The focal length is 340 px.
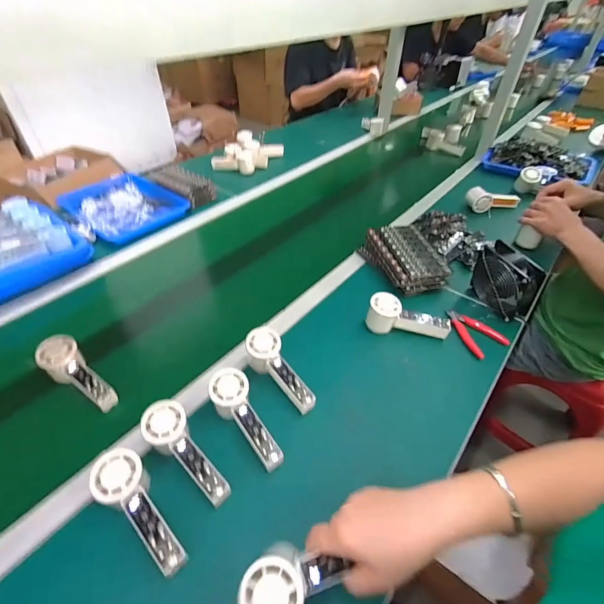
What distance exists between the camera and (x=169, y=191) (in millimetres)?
971

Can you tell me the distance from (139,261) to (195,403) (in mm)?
434

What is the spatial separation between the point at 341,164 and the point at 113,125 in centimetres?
186.9

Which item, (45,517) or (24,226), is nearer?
(45,517)

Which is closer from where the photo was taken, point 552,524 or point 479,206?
point 552,524

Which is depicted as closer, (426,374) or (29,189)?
(426,374)

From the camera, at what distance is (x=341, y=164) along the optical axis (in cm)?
134.4

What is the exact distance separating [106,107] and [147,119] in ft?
0.87

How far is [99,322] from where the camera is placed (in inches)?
28.58

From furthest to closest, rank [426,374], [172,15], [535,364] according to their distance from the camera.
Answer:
1. [172,15]
2. [535,364]
3. [426,374]

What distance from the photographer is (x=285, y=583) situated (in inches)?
11.87

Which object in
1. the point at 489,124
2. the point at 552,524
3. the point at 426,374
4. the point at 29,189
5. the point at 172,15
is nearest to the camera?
the point at 552,524

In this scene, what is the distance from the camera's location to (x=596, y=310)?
0.82 meters

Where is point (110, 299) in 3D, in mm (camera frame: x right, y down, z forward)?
(-426, -6, 748)

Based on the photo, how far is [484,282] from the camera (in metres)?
0.68

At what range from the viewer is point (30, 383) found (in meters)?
0.59

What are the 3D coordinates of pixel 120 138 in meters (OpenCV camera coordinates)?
(-1.287, -1.160, 2.392)

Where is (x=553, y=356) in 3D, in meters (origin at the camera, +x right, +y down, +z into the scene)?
(0.619, 0.135, 0.828)

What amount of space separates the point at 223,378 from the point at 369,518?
0.903 feet

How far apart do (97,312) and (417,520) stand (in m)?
0.71

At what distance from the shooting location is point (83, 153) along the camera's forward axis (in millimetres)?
2102

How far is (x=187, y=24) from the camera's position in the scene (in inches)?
87.04

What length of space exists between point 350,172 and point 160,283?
2.989 ft
